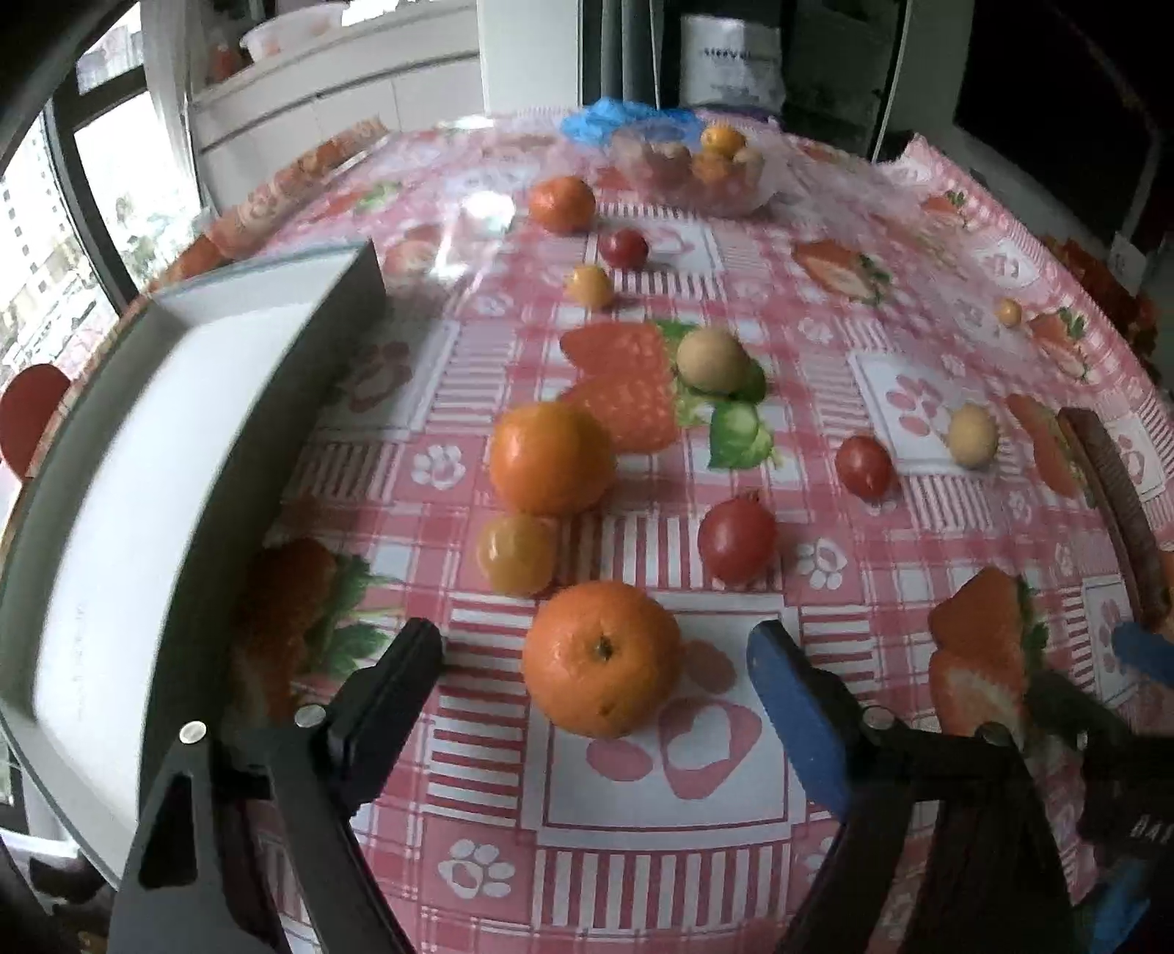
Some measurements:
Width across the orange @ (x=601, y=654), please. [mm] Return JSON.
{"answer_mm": 35}
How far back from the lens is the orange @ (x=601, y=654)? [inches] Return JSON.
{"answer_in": 3.6}
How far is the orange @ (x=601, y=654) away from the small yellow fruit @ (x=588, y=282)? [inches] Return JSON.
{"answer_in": 6.4}
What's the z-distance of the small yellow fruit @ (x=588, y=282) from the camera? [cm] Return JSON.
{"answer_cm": 18.7}
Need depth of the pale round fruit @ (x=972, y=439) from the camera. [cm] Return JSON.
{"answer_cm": 14.0}
